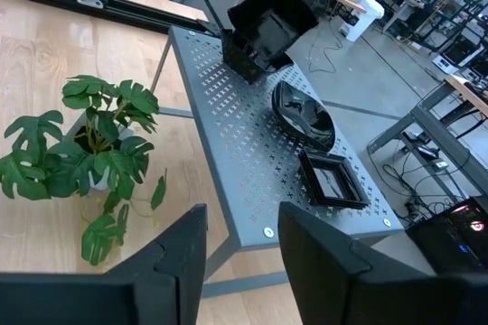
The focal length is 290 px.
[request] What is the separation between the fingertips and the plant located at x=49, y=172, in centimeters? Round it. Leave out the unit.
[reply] 24
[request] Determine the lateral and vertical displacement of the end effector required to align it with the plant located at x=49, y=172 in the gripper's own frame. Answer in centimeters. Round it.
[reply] left by 17, then down by 5
